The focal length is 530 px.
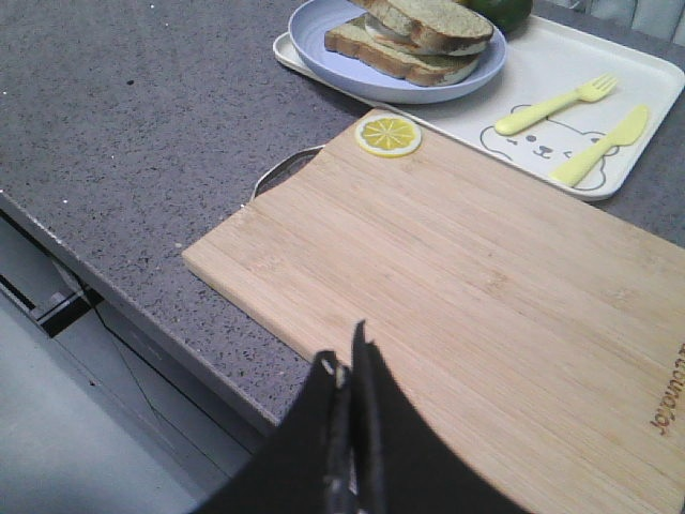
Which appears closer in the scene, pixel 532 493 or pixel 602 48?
pixel 532 493

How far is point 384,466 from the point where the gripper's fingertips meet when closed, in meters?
0.05

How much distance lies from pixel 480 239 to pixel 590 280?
78 mm

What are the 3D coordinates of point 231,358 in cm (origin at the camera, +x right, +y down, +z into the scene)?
(-6.9, 7.3, 33.9)

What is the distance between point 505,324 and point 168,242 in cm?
25.0

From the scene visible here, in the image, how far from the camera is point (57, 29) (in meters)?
0.60

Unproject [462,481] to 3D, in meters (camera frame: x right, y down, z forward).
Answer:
(0.016, 0.030, 0.067)

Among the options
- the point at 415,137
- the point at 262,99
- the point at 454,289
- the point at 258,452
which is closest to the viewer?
the point at 258,452

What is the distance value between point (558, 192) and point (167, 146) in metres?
0.34

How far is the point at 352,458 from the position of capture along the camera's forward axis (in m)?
0.10

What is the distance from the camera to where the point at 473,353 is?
1.069ft

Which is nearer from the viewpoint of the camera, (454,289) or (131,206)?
(454,289)

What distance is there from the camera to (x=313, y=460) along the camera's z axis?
0.07m

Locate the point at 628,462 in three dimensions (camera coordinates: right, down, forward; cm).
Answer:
(15.5, 11.7, 28.5)

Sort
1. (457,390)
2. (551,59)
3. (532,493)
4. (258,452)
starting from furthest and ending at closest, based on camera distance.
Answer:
(551,59)
(457,390)
(532,493)
(258,452)

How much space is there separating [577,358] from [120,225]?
33.8 cm

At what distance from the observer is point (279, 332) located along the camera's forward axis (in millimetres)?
340

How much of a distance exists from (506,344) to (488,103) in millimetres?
285

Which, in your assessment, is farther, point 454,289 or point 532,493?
point 454,289

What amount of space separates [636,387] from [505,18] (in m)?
0.43

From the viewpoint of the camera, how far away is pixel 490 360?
12.73 inches

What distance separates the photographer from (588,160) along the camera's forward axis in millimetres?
465

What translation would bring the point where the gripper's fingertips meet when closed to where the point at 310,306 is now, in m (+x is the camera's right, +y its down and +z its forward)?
(-0.022, 0.009, 0.230)

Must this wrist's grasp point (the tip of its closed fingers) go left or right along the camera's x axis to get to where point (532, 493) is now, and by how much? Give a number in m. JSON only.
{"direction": "right", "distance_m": 0.097}

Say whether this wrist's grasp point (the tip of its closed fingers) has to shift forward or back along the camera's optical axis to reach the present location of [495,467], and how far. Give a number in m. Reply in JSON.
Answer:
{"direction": "forward", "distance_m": 0.166}

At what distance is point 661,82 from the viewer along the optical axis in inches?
21.88

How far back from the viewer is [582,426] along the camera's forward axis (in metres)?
0.30
